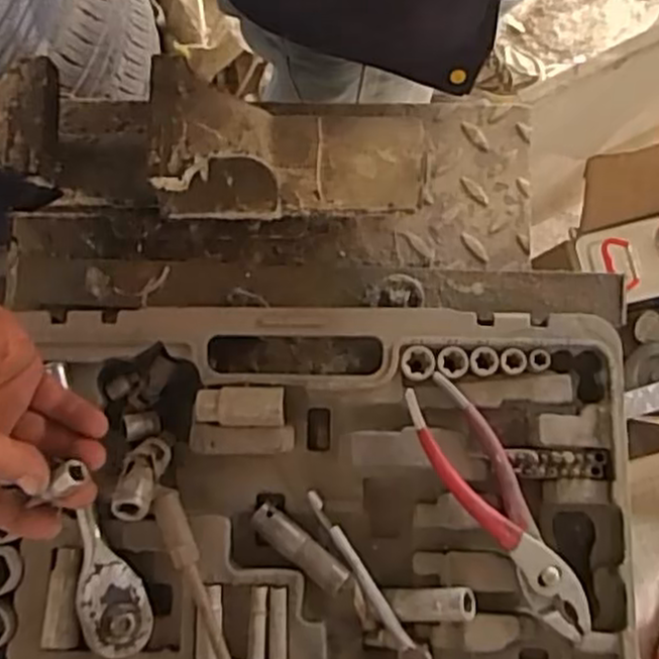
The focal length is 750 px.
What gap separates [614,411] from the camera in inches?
20.55

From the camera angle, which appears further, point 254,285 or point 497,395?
point 254,285

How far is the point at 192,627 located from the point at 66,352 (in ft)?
0.69

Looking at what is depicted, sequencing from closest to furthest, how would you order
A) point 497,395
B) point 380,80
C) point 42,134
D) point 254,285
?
point 42,134
point 497,395
point 254,285
point 380,80

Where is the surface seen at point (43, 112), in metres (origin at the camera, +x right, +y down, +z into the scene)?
(-0.183, -0.139, 0.477)

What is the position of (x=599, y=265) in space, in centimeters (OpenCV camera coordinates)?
(37.5, -8.8, 102.7)

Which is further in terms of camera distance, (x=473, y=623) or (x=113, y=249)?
(x=113, y=249)

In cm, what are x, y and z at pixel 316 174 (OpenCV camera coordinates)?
(-0.9, -10.9, 51.9)

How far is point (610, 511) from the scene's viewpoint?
0.53 m

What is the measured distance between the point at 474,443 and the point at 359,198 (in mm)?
195

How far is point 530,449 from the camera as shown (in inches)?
20.78

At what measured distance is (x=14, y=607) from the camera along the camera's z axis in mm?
531

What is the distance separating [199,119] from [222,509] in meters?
0.28

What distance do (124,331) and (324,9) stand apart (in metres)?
0.26

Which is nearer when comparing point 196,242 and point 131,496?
point 131,496

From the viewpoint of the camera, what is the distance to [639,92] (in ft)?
3.07

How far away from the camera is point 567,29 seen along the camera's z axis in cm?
139.6

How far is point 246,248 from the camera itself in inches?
23.26

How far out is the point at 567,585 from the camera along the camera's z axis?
50.5 centimetres

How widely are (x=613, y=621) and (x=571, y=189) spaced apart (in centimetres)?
61.0

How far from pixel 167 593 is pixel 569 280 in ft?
1.24

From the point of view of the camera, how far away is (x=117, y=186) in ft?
1.81

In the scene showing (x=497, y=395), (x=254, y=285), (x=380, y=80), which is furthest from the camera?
(x=380, y=80)
